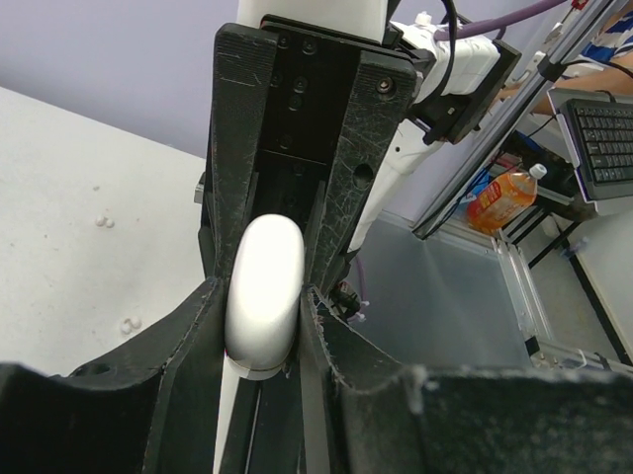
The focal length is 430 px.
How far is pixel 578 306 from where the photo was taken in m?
2.454

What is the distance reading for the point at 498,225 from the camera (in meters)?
1.135

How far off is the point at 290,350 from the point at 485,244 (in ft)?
3.325

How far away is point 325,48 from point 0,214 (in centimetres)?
65.3

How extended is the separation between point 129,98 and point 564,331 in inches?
89.62

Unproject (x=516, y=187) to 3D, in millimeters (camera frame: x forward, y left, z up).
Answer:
(1061, -472, 118)

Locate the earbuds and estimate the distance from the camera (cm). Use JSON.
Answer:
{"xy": [102, 221], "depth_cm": 66.8}

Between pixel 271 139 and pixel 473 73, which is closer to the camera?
pixel 271 139

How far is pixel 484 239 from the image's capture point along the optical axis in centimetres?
107.9

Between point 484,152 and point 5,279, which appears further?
point 484,152

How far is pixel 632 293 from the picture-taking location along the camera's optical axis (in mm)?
2319

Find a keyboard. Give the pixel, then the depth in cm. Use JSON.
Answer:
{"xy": [627, 147], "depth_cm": 67.6}

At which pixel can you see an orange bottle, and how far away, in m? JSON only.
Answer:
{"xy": [503, 197], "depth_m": 1.073}

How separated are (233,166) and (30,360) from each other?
49.4cm

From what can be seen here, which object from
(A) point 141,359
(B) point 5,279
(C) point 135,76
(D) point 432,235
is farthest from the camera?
(D) point 432,235

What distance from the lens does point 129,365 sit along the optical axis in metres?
0.072

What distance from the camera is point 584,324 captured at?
2.360 metres

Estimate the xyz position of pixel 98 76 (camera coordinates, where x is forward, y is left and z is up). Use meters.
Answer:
(0.805, 0.430, 0.317)

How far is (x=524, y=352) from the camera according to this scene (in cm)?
86.3

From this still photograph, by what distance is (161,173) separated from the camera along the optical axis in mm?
795
